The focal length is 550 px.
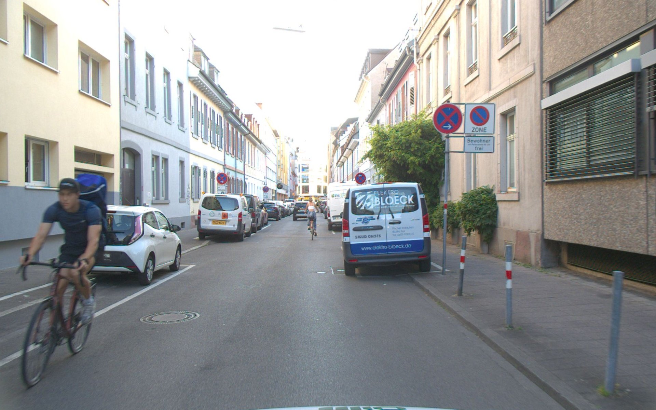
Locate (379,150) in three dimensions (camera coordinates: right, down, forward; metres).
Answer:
(1.74, -1.82, 20.69)

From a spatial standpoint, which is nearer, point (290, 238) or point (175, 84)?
point (290, 238)

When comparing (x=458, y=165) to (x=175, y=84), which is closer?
(x=458, y=165)

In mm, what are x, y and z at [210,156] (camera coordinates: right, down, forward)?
(-7982, -2774, 35873)

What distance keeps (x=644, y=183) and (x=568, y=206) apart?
8.05ft

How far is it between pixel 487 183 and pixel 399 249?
511cm

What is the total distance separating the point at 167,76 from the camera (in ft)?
85.9

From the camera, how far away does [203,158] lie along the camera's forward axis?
110 feet

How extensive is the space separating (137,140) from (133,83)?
2061 millimetres

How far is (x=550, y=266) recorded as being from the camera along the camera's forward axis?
37.4ft

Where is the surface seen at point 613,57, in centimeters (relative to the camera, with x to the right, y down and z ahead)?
(447, -219, 880)

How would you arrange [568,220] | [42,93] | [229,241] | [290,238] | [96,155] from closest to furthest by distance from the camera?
[568,220], [42,93], [96,155], [229,241], [290,238]

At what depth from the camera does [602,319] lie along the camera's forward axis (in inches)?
266

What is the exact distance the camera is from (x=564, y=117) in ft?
35.1

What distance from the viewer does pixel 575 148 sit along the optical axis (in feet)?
32.2

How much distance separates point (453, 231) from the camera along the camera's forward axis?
713 inches

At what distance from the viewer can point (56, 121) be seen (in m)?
14.2

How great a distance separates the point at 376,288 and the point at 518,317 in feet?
11.3

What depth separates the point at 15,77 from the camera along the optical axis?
12.3 metres

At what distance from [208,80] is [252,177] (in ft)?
91.3

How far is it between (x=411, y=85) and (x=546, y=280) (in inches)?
704

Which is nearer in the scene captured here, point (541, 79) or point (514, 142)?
point (541, 79)

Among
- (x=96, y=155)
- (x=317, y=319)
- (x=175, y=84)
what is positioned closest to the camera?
(x=317, y=319)
